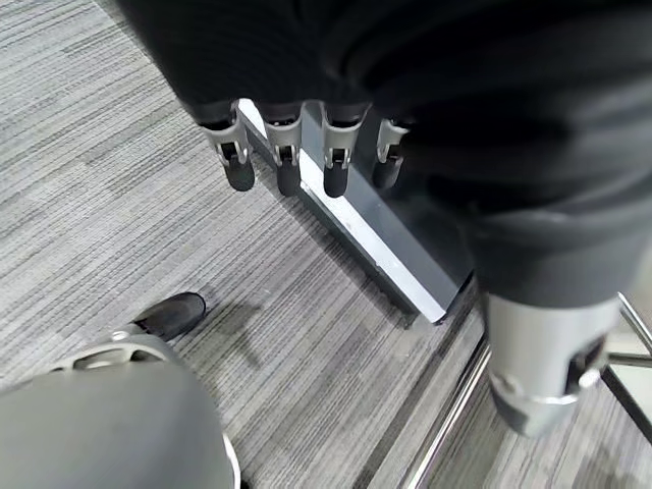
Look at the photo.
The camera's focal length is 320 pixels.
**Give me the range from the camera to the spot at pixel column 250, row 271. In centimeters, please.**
64.9

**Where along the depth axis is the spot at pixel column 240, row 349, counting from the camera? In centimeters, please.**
61.7

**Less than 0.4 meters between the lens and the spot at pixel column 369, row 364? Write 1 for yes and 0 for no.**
0

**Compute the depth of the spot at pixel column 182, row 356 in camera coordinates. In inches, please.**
22.7

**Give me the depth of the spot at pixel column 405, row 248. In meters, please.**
0.626

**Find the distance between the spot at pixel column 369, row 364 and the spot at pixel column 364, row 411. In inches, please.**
3.8

